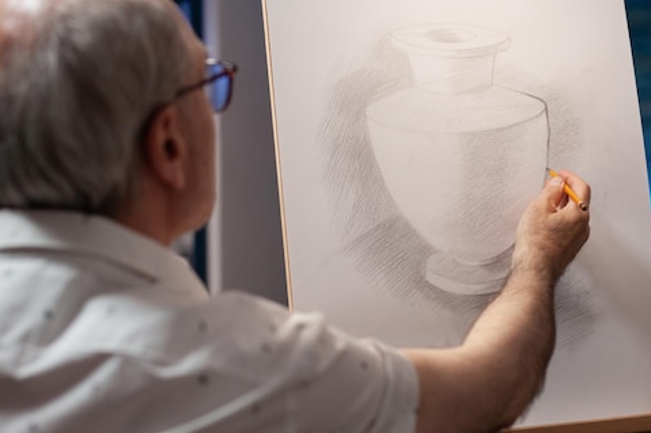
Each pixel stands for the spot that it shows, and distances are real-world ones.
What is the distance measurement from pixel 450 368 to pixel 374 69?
767 mm

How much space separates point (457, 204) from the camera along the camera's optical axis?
169 centimetres

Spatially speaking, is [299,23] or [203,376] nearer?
[203,376]

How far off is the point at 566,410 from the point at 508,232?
1.09 ft

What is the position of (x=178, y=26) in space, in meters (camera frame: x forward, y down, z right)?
(0.99, -0.20, -0.16)

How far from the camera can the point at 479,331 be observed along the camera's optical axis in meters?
1.22

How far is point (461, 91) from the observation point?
1718 millimetres

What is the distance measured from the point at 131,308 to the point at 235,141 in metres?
2.05

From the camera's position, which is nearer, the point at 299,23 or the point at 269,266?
the point at 299,23

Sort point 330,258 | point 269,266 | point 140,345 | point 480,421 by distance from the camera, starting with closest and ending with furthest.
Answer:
point 140,345, point 480,421, point 330,258, point 269,266

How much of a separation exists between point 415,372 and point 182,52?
43cm

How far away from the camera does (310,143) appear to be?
165 cm

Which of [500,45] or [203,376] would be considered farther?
[500,45]

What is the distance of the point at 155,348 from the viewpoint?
90 centimetres

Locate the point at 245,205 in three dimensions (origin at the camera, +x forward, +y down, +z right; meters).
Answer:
(3.00, -0.03, -0.26)

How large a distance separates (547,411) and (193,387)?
94 cm

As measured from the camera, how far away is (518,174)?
1710 mm

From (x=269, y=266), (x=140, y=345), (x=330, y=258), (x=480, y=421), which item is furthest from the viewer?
(x=269, y=266)

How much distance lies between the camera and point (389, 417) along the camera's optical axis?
99 cm

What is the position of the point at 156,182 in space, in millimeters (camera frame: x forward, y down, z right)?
(1017, -37, -183)

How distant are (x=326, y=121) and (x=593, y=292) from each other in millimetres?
580

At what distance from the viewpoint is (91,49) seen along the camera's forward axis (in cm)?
91

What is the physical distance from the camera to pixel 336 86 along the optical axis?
66.1 inches
